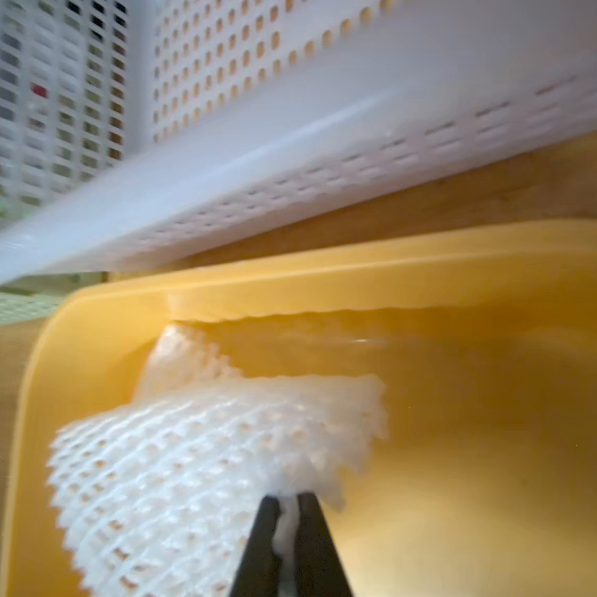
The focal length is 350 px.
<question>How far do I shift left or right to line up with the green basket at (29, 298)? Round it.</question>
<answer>left 15 cm</answer>
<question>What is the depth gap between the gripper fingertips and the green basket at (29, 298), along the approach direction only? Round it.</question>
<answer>around 13 cm</answer>
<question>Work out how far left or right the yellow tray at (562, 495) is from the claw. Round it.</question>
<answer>right 8 cm</answer>
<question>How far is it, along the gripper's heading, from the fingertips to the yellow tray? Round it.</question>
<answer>around 1 cm</answer>
